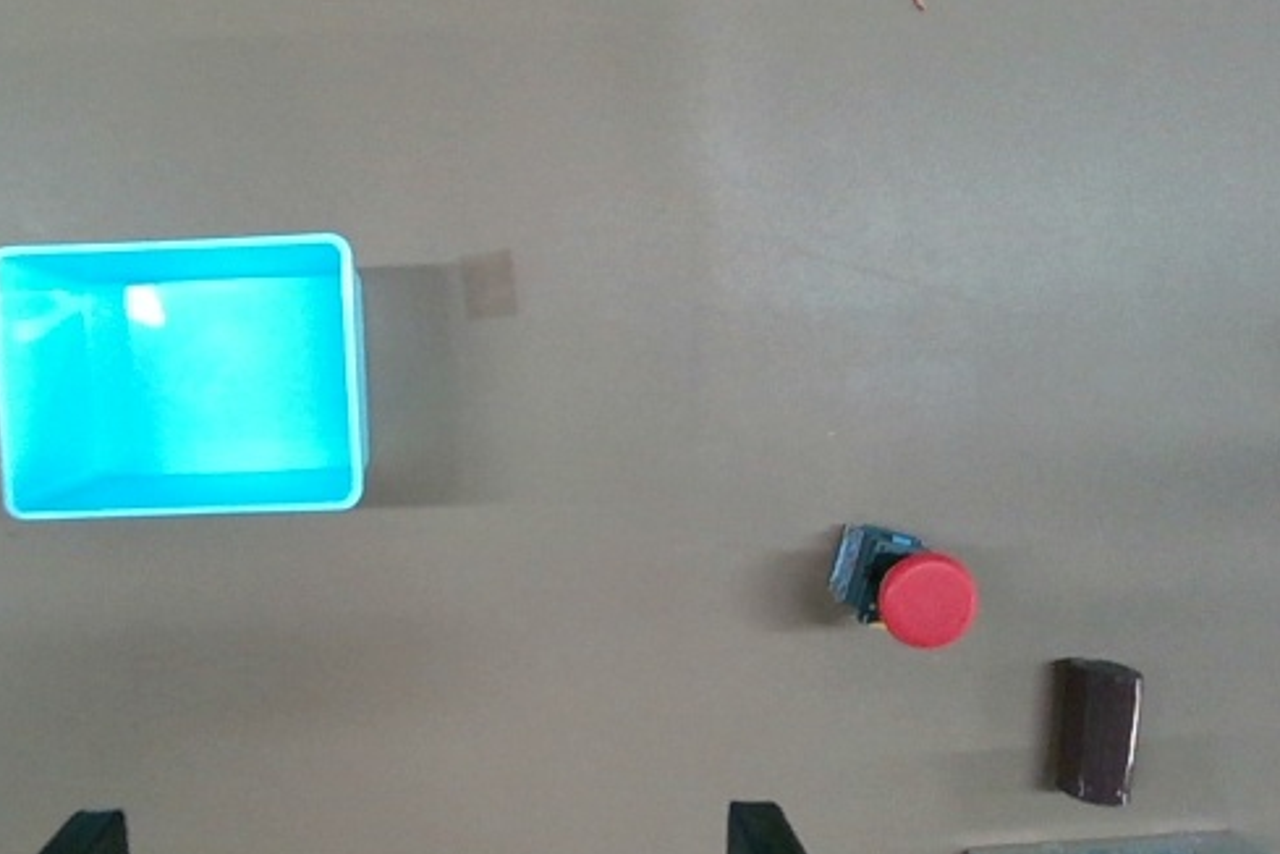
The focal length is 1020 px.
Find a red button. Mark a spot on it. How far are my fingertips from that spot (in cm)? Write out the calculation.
Where the fingertips would meet: pixel (434, 830), depth ≈ 16.4 cm
Red button: pixel (927, 593), depth ≈ 39.6 cm
Forward = object depth - fingertip depth = 39.6 - 16.4 = 23.2 cm
Right of the fingertips ≈ 17.9 cm
Down from the fingertips ≈ -0.5 cm
Total distance = √(forward² + right² + down²) = √(23.2² + 17.9² + (-0.5)²) = 29.3 cm
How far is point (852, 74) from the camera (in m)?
0.452
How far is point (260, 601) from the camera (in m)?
0.476
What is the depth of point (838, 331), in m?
0.462
